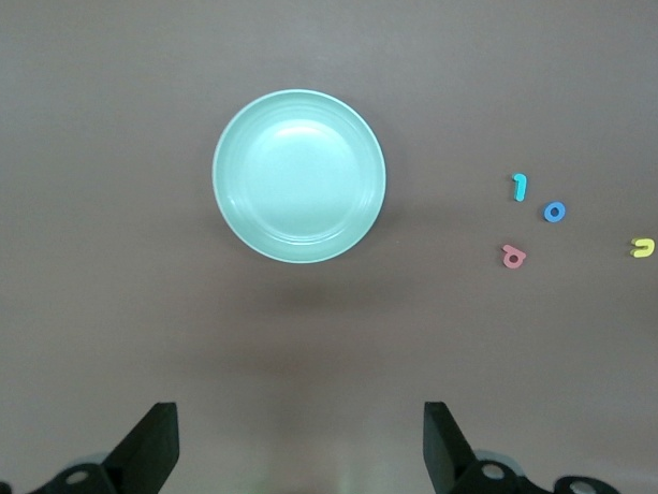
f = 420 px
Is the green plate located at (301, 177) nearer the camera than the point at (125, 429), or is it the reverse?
The green plate located at (301, 177), it seems.
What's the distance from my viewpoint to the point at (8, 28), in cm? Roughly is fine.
Approximately 46 centimetres.
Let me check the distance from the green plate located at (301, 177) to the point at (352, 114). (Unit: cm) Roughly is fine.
Close to 9 centimetres.
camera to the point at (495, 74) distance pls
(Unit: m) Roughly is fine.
The depth is 0.47 metres.
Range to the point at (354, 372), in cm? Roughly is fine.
Somewhere near 57 centimetres.
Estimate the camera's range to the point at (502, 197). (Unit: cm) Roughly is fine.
About 51 centimetres.
